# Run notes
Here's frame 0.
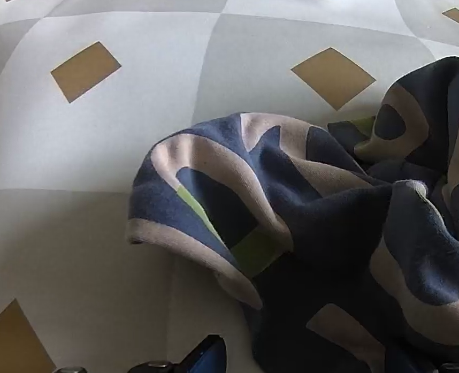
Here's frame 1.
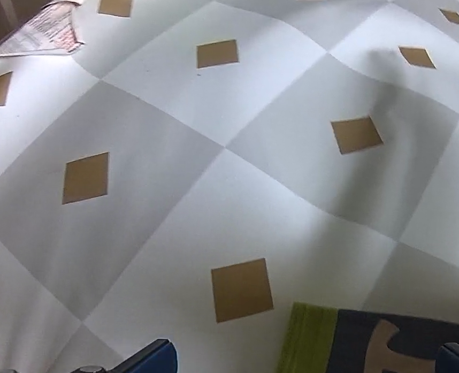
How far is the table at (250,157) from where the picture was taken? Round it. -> about 35 centimetres
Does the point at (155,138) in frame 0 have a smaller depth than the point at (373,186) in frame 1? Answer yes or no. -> yes
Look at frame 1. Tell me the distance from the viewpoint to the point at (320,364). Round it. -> about 23 centimetres
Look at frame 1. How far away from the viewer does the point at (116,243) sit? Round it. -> about 31 centimetres
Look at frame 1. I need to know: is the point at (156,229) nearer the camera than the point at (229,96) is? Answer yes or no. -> yes
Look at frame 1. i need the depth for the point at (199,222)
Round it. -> about 32 centimetres
